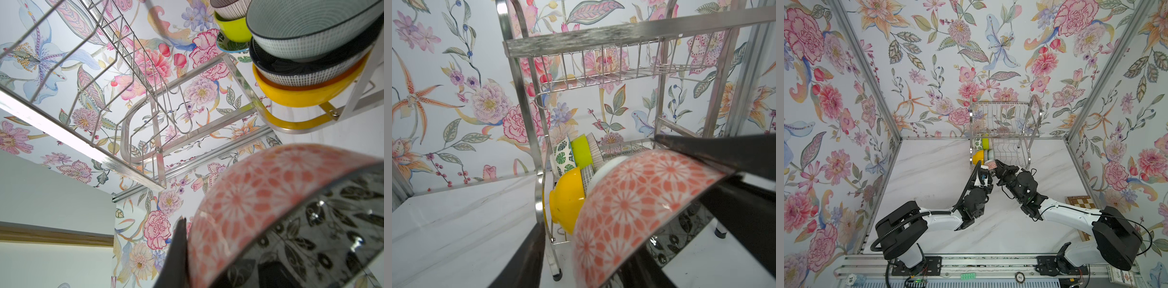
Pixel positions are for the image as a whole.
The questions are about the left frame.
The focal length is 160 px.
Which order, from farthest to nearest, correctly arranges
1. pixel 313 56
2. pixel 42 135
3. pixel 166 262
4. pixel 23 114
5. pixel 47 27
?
1. pixel 42 135
2. pixel 47 27
3. pixel 313 56
4. pixel 23 114
5. pixel 166 262

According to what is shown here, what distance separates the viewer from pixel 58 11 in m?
0.335

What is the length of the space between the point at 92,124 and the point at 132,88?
0.685 feet

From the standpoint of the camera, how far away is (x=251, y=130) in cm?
80.0

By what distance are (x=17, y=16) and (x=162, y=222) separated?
2.667 ft

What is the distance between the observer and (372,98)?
0.190m

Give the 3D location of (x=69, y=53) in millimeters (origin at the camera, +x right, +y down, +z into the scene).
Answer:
(-308, -214, 392)

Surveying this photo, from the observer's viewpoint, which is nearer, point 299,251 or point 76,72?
point 299,251

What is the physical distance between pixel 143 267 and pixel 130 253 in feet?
0.318

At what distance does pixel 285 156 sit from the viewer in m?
0.063

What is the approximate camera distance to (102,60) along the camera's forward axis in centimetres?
42.5

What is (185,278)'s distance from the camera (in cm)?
6.2

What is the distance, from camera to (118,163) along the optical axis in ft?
0.534

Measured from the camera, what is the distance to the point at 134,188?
0.944 metres

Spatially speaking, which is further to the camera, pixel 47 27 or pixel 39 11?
pixel 47 27

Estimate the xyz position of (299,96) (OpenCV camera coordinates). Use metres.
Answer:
(0.112, -0.047, 0.166)

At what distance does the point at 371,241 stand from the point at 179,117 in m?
0.585
